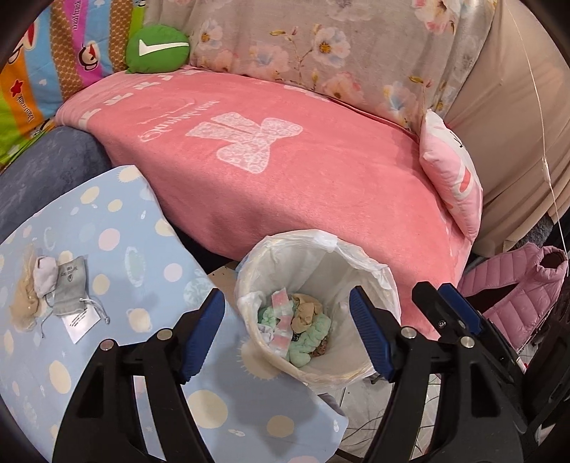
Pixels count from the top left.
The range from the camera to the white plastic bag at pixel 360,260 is 35.8 centimeters.
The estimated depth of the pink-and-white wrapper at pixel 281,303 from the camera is 46.0 centimeters.
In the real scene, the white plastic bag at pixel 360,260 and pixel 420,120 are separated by 72.7 centimeters, point to point.
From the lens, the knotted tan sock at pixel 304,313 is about 45.2 centimeters away.
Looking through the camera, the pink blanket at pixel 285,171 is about 42.7 centimeters away.
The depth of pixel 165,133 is 41.8 centimeters.
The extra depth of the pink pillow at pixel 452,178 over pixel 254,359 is 24.0 centimeters.
